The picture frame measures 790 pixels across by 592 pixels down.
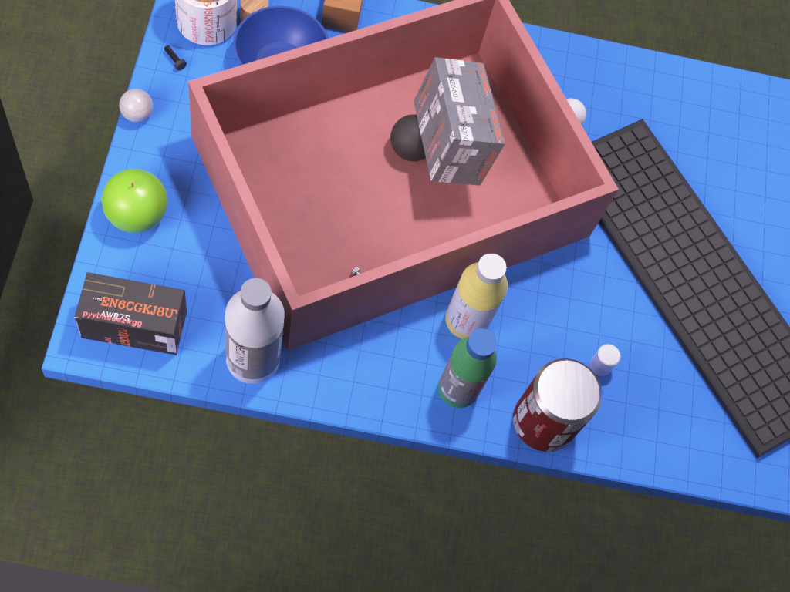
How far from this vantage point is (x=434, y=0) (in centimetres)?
262.5

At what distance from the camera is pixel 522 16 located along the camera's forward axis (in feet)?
8.651

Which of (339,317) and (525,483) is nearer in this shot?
(339,317)

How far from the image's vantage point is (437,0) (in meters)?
2.626

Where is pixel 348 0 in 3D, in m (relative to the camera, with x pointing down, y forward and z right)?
(-0.372, 1.493, -0.059)

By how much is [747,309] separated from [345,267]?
1.585 ft

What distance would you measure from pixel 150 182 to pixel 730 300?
0.696m

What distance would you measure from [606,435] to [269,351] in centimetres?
40.0

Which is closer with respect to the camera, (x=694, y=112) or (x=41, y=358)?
(x=694, y=112)

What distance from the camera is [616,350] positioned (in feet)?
4.440

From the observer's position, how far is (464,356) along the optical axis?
1239mm

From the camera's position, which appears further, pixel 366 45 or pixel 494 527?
pixel 494 527

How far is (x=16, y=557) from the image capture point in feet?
6.685

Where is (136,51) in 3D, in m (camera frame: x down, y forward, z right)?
(-0.511, 2.476, -0.540)

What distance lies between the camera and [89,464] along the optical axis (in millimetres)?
2118

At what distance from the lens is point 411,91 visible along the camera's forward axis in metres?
1.502

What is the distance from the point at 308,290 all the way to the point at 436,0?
1.422 meters
